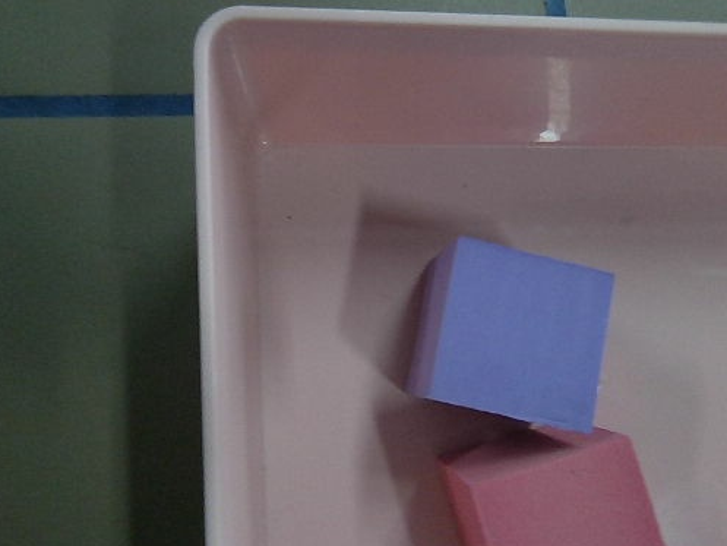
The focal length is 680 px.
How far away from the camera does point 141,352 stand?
29.5 cm

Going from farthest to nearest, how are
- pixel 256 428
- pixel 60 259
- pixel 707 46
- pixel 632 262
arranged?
1. pixel 632 262
2. pixel 60 259
3. pixel 256 428
4. pixel 707 46

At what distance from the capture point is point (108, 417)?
0.290 meters

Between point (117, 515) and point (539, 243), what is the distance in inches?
8.69

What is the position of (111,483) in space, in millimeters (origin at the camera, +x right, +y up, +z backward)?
(-106, -89, -287)

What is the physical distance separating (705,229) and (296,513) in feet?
0.761

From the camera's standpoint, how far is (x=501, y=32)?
0.222m

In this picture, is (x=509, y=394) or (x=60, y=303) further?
(x=60, y=303)

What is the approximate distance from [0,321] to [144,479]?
9.1cm

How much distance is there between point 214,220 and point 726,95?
212mm

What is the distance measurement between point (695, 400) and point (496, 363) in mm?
129

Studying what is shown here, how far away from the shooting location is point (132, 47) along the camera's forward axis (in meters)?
0.312

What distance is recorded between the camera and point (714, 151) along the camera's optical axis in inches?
13.05

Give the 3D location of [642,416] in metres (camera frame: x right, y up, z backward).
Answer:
(0.128, -0.066, -0.311)

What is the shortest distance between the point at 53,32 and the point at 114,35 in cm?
2.7

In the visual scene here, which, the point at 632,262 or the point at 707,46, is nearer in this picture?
the point at 707,46

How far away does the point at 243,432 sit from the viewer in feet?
0.794

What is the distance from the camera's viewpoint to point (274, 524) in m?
0.290

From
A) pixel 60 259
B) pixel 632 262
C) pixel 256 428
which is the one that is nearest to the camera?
pixel 256 428

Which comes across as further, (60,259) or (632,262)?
(632,262)

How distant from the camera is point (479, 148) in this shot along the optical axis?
32.0 centimetres

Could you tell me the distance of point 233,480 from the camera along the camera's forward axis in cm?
21.3

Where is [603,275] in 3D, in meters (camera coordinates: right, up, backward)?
(0.090, -0.001, -0.254)
